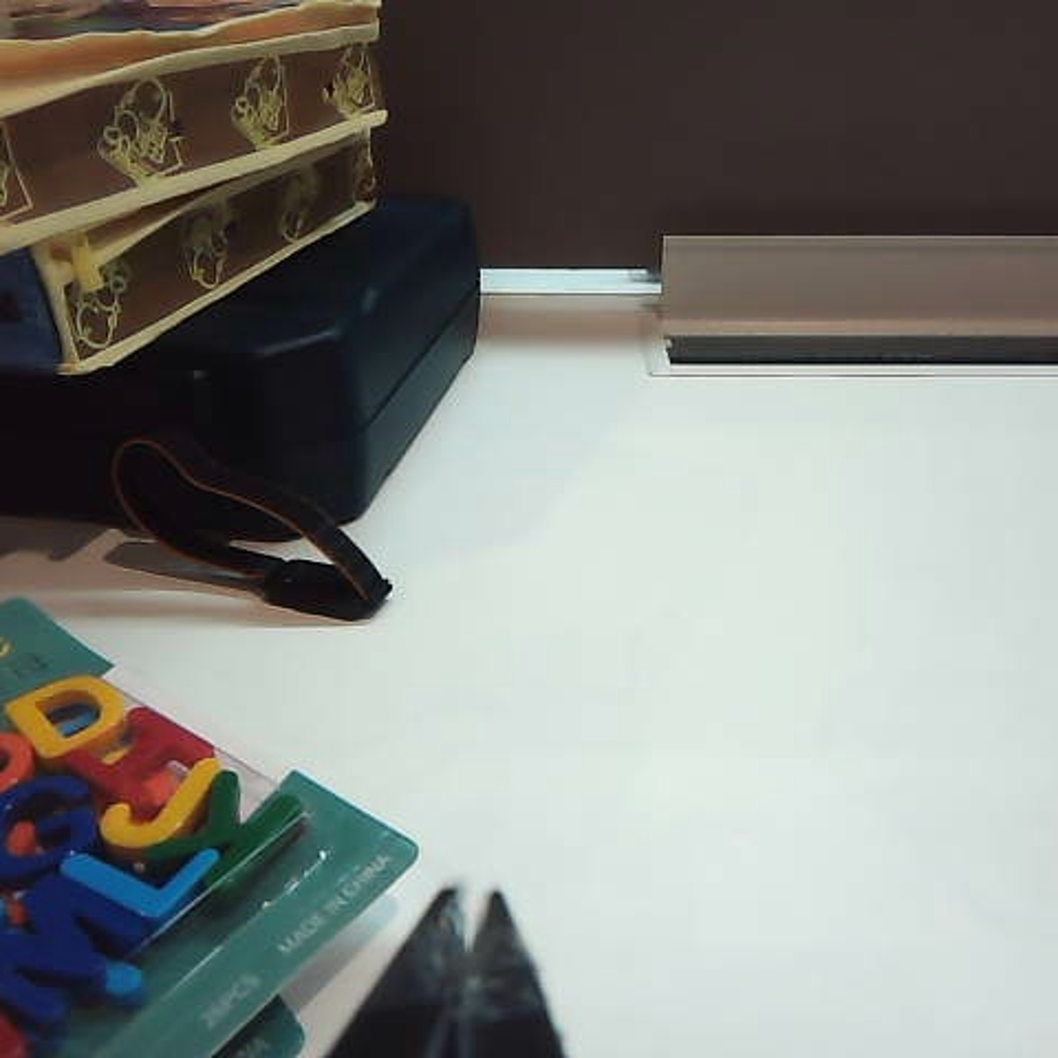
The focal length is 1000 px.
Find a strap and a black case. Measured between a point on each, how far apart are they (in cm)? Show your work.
Strap: at (166, 474), depth ≈ 40.6 cm
Black case: at (314, 373), depth ≈ 40.6 cm
Difference in the image plane ≈ 7.2 cm
Depth difference = 40.6 - 40.6 = 0.0 cm
Straight-line distance = sqrt(difference in the image plane^2 + depth difference^2) = sqrt(7.2^2 + 0.0^2) = 7.2 cm
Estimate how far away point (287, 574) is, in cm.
39.7
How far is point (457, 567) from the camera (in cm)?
42.2
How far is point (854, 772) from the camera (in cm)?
31.9
